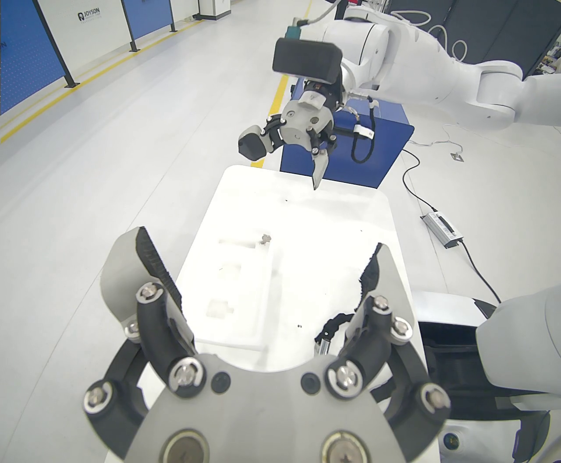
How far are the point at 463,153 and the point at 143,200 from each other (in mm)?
3217

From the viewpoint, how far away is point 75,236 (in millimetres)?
1228

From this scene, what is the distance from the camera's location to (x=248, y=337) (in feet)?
1.350

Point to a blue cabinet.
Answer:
(346,154)

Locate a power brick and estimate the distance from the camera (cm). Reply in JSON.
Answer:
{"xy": [443, 228], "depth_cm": 143.6}

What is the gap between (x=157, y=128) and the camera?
1946 mm

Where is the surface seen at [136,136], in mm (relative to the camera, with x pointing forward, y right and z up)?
(1857, -1197, 901)

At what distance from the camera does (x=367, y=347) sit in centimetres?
7.0

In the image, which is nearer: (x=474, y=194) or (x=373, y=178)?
(x=373, y=178)

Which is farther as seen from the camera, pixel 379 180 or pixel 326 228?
pixel 379 180

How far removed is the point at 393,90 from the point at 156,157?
1.816 m

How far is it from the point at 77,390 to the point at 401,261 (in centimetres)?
134.5

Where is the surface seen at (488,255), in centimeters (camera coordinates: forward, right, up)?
(141.3, 158.9, -14.6)

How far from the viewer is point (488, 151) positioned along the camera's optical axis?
230.0 cm

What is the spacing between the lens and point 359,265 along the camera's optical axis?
1.894 ft

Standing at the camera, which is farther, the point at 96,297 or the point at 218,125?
the point at 218,125

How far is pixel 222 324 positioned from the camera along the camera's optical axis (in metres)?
0.427

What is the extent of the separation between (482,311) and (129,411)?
1.196 m

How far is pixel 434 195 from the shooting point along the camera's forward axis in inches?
68.82
